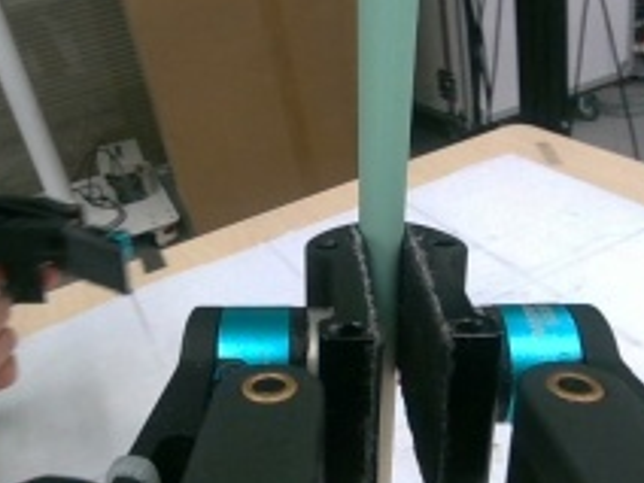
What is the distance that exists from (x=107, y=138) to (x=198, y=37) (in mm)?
780

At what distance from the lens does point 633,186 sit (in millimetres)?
571

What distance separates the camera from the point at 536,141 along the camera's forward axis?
0.717 m

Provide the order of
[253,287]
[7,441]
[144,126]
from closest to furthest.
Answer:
[7,441] → [253,287] → [144,126]

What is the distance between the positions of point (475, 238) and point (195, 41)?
1.451m

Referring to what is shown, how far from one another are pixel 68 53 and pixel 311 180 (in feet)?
3.207

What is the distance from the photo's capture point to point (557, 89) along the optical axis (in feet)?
4.678

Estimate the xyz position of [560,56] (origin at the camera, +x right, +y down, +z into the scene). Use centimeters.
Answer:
(50.2, -39.1, 140.6)

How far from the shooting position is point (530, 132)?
2.443 feet

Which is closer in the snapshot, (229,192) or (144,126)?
(229,192)

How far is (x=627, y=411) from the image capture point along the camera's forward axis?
65 millimetres

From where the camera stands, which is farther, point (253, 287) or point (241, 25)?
point (241, 25)

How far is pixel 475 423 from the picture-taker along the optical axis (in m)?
0.079

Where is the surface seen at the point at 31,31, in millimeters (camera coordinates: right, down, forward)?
(-967, -698, 2192)

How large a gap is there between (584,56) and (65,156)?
1.873 metres

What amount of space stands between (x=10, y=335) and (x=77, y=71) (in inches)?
85.01

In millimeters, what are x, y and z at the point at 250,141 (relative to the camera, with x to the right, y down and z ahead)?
(-209, -292, 1933)

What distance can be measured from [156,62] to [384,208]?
1.803m

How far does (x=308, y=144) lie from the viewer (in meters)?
1.991

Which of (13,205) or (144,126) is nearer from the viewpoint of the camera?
(13,205)

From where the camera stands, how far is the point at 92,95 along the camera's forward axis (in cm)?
233.3

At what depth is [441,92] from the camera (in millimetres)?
2259

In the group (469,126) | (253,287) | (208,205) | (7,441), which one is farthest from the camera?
(469,126)
